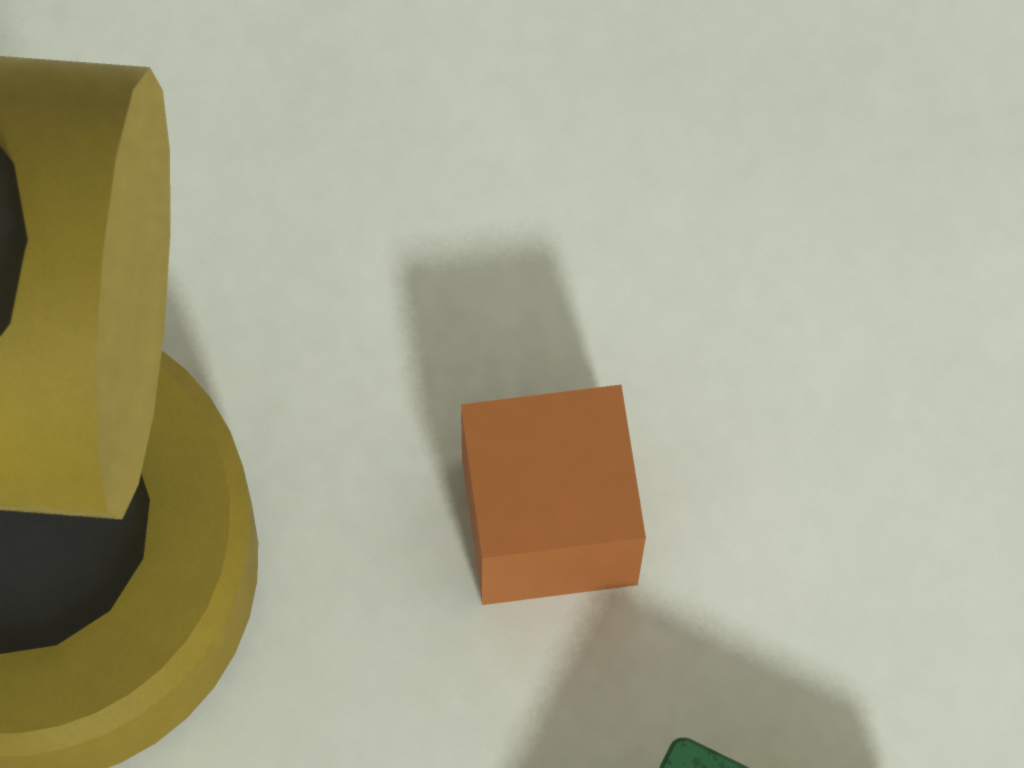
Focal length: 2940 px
the block at <552, 494> observed depth: 64.3 centimetres
point <186, 540> distance to camera: 64.0 centimetres
measured depth of point <495, 500>: 64.2 centimetres
point <495, 500>–point <899, 623> distance: 10.1 centimetres
